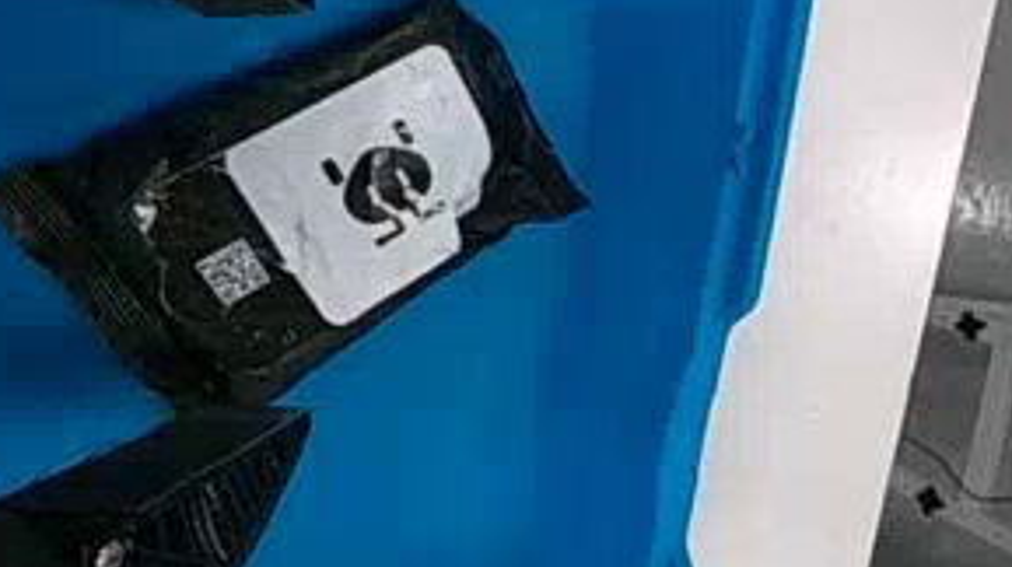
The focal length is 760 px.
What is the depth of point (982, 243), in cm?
166.7
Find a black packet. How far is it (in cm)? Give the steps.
Location: (243, 225)
Opposite edges: (88, 313), (514, 77)
Apparent size = √((514 − 88)² + (313 − 77)²) = 487 px
Real size ≈ 13.1 cm
Depth = focal length × real size / apparent size = 760 × 13.1 / 487 = 20.4 cm
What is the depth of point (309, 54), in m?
0.212
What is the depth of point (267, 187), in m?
0.197
